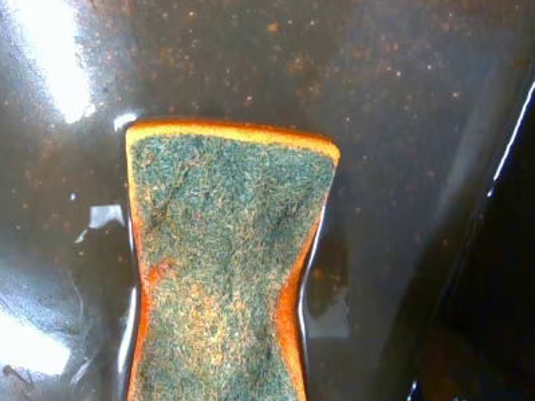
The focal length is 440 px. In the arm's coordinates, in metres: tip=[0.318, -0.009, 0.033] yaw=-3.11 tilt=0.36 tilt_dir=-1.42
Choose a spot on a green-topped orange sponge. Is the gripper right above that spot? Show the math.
Green-topped orange sponge: pixel (229, 274)
Where the gripper would land: (203, 313)
Offset right in the image: about 0.007 m
Offset up in the image: about 0.011 m
Image right, in the arm's axes = (cos(yaw), sin(yaw)) = (cos(-3.11), sin(-3.11)) = (-1.000, -0.032)
Image up, in the arm's axes = (-sin(yaw), cos(yaw)) = (0.032, -1.000)
Move = offset right * image right + offset up * image up = 0.007 * (-1.000, -0.032) + 0.011 * (0.032, -1.000) = (-0.007, -0.011) m
Target = tip + move = (0.318, -0.009) + (-0.007, -0.011) = (0.311, -0.020) m
Length of the move = sqrt((-0.007)^2 + (-0.011)^2) = 0.013 m
Lined up (within 0.02 m)? 0.013 < 0.02, so yes
